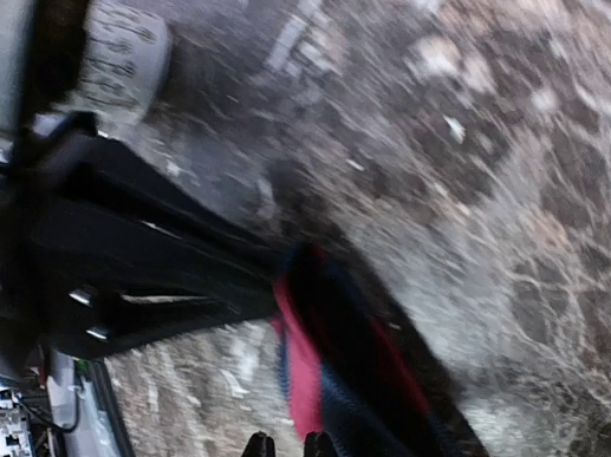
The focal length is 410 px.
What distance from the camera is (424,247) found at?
105 millimetres

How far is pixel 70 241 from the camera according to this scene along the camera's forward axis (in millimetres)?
98

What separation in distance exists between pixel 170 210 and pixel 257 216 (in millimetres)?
47

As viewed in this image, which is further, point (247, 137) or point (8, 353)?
point (247, 137)

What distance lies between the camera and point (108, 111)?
9.54 inches

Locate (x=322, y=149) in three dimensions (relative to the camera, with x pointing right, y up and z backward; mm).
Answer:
(6, 27, -136)

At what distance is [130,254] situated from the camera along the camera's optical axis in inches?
4.14

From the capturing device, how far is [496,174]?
9.1cm

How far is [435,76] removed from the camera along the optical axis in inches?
4.10

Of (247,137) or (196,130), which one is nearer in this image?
(247,137)

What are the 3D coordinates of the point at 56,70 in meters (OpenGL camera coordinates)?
(-0.063, 0.041, -0.084)

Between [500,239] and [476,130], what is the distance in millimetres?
28

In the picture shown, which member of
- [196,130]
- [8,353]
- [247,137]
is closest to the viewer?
[8,353]

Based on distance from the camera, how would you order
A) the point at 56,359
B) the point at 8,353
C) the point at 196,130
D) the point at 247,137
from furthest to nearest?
the point at 56,359 > the point at 196,130 > the point at 247,137 > the point at 8,353

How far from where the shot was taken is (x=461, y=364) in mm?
94

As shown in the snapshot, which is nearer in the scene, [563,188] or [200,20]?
[563,188]

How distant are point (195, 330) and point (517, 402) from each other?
103 mm

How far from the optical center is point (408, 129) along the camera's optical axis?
111 millimetres

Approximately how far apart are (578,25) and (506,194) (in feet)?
0.152

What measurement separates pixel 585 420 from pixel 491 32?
9.8 cm

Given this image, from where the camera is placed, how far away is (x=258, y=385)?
0.514 feet

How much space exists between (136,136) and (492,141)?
10.52 inches

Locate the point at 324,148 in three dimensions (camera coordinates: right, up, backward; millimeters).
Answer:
(6, 27, -136)
